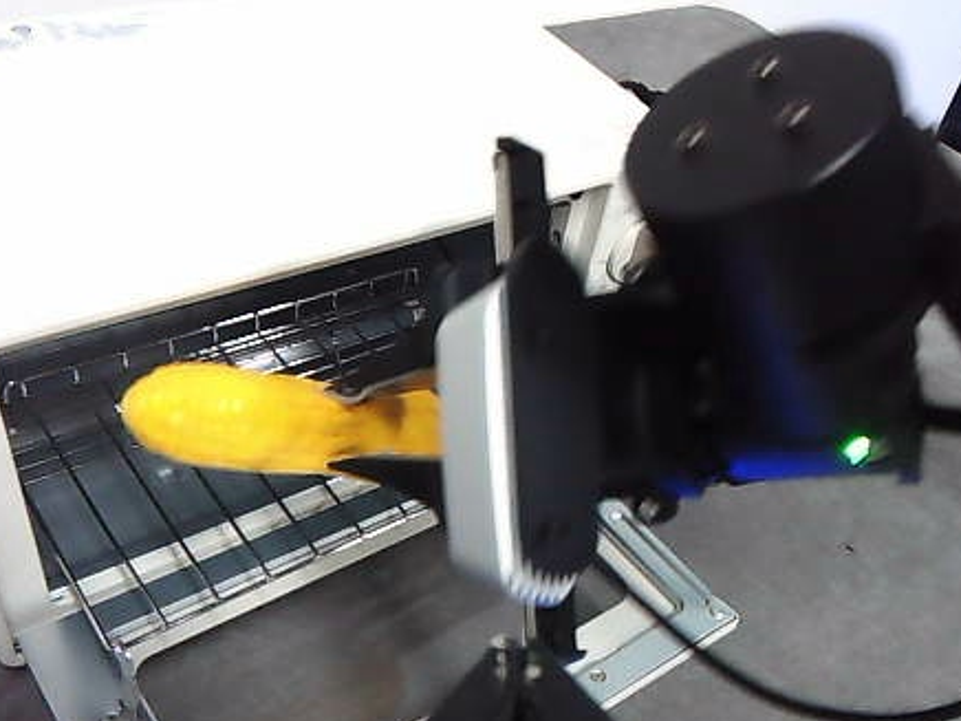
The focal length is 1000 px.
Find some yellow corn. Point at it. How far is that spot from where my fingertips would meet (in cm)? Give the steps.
Where the fingertips would meet: pixel (525, 711), depth ≈ 12.3 cm
Yellow corn: pixel (219, 415), depth ≈ 29.7 cm
Ahead = object depth − fingertip depth = 29.7 − 12.3 = 17.4 cm
Right of the fingertips ≈ -8.9 cm
Down from the fingertips ≈ -4.6 cm
Straight-line distance = √(ahead² + right² + down²) = √(17.4² + (-8.9)² + (-4.6)²) = 20.1 cm
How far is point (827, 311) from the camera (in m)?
0.226
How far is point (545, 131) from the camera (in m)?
0.467
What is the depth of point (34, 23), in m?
0.453
